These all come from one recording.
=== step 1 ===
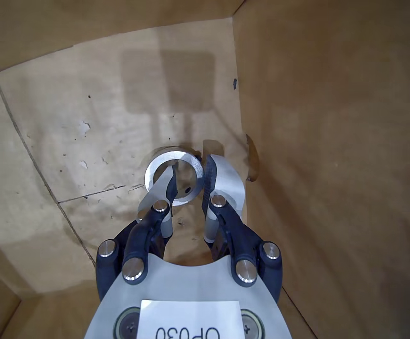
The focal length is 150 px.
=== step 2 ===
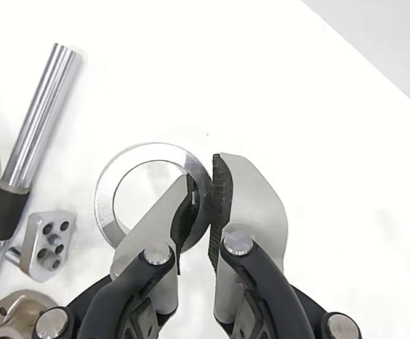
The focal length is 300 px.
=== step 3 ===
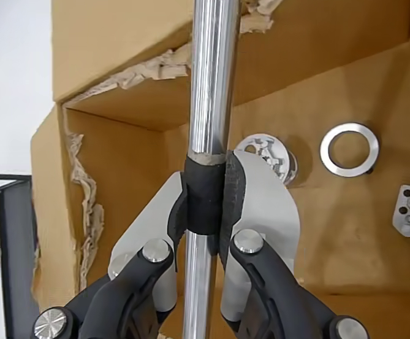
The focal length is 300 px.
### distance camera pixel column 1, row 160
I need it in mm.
2163 millimeters

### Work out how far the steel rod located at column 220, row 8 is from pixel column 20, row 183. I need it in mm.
1503 millimeters

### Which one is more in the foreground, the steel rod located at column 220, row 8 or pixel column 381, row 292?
The steel rod located at column 220, row 8

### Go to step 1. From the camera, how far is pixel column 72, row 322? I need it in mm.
475 millimeters

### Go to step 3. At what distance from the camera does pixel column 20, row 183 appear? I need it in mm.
1326 millimeters

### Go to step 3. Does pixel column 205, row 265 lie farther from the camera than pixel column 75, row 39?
Nope

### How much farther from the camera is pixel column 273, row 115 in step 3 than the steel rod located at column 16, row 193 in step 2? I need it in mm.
157 millimeters

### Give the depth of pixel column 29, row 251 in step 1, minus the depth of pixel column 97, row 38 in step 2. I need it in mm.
306 millimeters

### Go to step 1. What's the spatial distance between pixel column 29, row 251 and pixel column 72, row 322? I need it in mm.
296 millimeters

